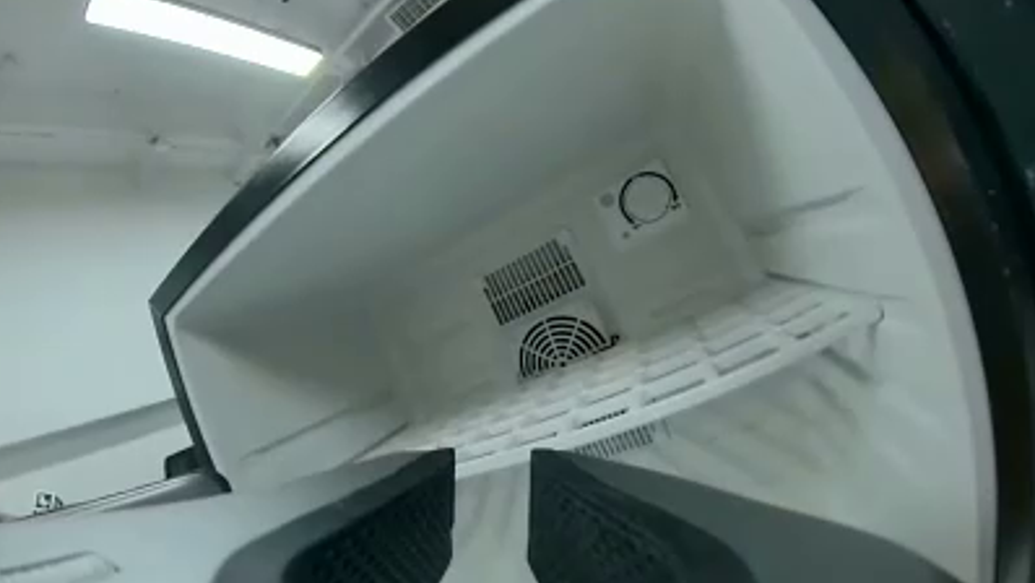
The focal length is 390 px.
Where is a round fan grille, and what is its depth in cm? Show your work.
Location: (560, 339)
Endpoints: (522, 355), (594, 325)
Size in pixels = √((594 − 522)² + (355 − 325)²) = 78 px
True size ≈ 6.7 cm
Depth = focal length × true size / size in pixels = 390 × 6.7 / 78 = 33.5 cm
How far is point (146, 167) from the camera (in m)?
2.358
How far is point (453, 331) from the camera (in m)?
0.370
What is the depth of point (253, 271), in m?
0.218
